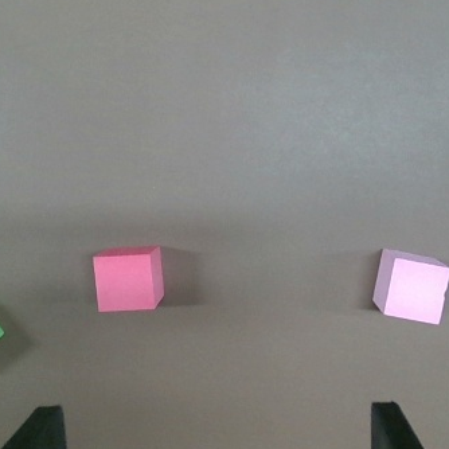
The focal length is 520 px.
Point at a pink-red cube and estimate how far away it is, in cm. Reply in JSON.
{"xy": [131, 285], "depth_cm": 54.5}
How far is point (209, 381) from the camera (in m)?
0.617
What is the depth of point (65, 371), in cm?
61.9
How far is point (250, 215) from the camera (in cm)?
59.4
